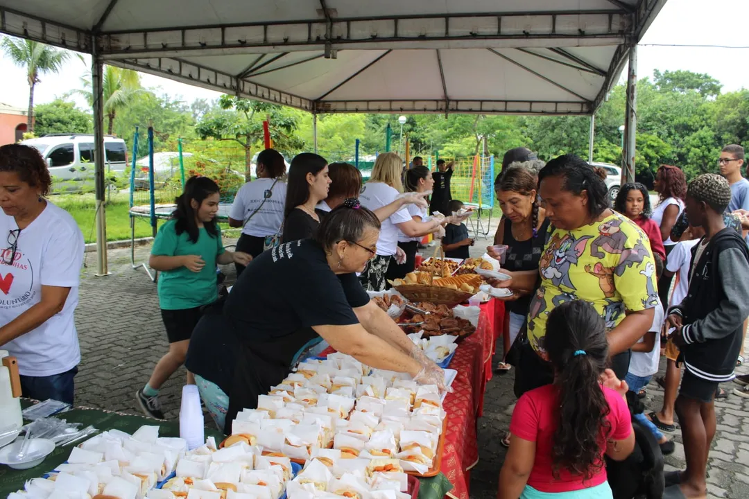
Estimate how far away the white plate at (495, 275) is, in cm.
274.4
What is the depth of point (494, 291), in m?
2.928
